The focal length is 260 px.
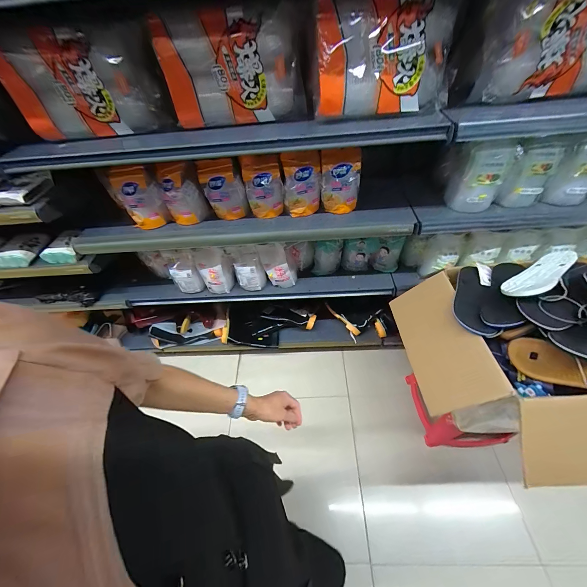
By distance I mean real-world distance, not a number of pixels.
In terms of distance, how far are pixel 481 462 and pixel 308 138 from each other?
53.14 inches

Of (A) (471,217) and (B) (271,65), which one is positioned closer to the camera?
(B) (271,65)

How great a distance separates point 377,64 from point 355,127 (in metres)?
0.123

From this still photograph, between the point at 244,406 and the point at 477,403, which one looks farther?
the point at 477,403

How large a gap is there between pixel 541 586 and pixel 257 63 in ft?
5.970

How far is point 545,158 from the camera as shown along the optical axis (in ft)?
2.480

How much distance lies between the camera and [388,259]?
42.94 inches

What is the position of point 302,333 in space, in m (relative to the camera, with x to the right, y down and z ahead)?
(0.048, 0.215, 1.384)

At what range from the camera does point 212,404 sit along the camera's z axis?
457mm

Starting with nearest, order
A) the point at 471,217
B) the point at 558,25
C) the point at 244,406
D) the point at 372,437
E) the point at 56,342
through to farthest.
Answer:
the point at 56,342
the point at 244,406
the point at 558,25
the point at 471,217
the point at 372,437

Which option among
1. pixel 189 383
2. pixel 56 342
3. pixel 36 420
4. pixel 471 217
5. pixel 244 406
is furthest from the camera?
pixel 471 217

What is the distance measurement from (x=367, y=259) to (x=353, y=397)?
713 mm

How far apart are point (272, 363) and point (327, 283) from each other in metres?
0.622

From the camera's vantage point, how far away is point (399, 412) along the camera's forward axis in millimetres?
1236

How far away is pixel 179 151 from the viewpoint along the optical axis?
0.699 meters

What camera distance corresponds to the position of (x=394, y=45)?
56.1cm

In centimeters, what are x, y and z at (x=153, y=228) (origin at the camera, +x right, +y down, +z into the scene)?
(-51.2, -23.7, 94.7)

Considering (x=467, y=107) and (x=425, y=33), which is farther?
(x=467, y=107)

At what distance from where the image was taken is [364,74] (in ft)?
1.903

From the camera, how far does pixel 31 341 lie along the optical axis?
0.174 m

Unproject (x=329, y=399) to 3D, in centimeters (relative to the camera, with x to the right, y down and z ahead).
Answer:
(18.5, 54.6, 133.4)

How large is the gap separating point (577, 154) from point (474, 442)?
1.082m

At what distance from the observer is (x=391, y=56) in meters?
0.570
